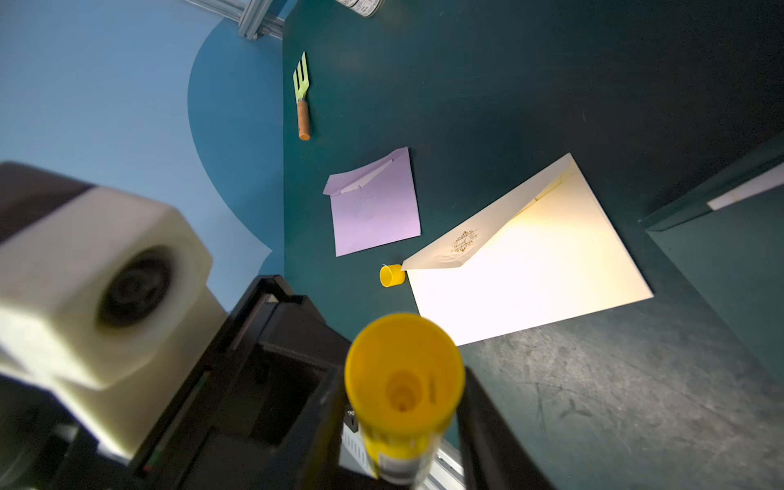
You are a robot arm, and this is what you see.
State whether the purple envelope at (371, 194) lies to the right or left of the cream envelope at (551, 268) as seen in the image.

left

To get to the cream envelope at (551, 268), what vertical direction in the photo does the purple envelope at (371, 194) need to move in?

down

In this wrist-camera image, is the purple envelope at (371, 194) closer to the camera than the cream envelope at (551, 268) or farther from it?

farther

